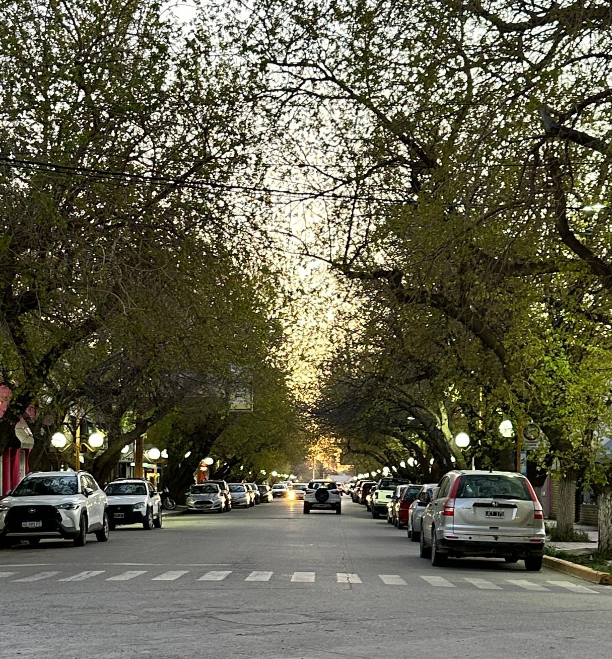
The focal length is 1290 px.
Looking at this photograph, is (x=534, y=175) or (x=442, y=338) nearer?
(x=534, y=175)

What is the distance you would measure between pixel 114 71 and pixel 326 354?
35.5m

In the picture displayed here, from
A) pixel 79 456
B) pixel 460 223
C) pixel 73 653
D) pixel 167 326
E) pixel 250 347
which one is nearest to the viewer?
pixel 73 653

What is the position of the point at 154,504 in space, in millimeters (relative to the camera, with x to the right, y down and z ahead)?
(-5408, 6253, 46008)

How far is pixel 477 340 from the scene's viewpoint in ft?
115

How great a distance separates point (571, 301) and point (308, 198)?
5.77 metres

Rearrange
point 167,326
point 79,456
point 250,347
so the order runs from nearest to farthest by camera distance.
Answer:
point 167,326, point 250,347, point 79,456

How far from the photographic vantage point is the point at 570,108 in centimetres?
1732

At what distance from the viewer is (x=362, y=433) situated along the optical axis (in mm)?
69761

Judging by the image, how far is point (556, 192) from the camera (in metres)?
18.5

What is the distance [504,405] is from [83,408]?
2361 centimetres

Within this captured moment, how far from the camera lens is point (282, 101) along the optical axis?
22.5 metres

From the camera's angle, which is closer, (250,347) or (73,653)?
(73,653)

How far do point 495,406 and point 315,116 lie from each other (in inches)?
524

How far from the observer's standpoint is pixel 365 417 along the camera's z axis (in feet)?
209

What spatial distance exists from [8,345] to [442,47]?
1369cm

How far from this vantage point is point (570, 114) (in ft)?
56.5

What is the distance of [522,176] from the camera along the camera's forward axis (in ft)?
57.3

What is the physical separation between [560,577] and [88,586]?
8770 mm

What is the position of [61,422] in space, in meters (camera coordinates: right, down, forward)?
(-8.48, 3.22, 44.86)

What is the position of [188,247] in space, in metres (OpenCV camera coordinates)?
(-2.30, -1.60, 25.43)

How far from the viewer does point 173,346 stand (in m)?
27.6

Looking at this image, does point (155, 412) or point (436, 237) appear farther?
point (155, 412)
